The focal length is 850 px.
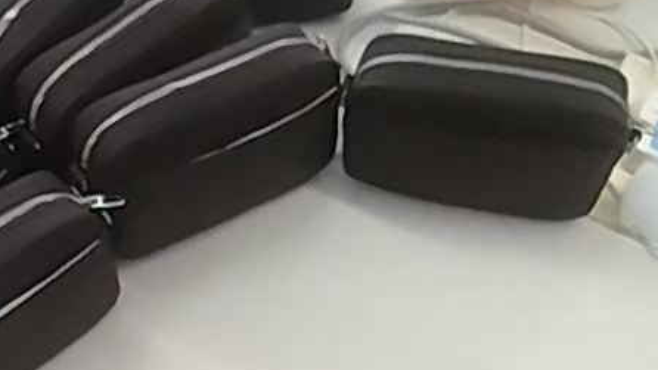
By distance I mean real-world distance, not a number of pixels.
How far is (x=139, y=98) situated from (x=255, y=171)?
0.103 meters

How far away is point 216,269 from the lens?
63.0 centimetres

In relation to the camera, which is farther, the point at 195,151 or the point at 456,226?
the point at 456,226

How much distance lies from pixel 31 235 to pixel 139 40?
166mm

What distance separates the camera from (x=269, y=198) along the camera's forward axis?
65.5 centimetres

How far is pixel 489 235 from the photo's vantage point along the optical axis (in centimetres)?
66.3

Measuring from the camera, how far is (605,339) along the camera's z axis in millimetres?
605

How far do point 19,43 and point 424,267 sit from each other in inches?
13.31

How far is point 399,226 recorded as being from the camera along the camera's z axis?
663 millimetres

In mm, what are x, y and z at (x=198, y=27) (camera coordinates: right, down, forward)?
(-94, -114, 611)

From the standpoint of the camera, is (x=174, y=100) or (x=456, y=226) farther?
(x=456, y=226)

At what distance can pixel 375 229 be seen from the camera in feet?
2.169

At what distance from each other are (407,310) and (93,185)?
9.68 inches

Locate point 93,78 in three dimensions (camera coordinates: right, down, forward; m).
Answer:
(-0.159, -0.072, 0.566)

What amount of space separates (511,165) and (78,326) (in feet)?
1.085

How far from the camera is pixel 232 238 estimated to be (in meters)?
0.639

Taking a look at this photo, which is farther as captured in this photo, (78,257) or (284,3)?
(284,3)

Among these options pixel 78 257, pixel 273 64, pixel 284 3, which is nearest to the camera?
pixel 78 257

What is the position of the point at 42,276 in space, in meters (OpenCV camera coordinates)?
(-0.175, 0.056, 0.505)

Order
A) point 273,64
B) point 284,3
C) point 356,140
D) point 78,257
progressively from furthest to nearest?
point 284,3 → point 356,140 → point 273,64 → point 78,257

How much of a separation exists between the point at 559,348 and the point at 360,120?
0.707 feet

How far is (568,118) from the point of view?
0.598 m

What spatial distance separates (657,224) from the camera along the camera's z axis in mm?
649
